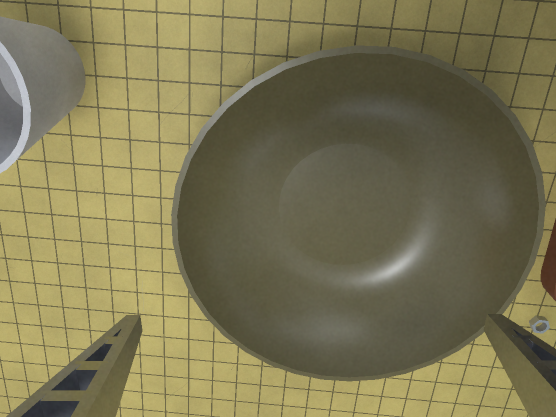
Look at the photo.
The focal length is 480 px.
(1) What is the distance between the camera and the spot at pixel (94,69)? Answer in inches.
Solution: Approx. 10.0 inches.
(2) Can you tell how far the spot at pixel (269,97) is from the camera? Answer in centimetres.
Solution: Approx. 23.0 centimetres.
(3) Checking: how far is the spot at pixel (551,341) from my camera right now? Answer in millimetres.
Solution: Approx. 311 millimetres.
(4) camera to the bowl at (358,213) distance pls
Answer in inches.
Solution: Approx. 10.9 inches.
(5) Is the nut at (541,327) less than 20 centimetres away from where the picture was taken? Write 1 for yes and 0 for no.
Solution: 0
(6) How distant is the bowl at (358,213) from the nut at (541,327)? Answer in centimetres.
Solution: Approx. 14.2 centimetres.
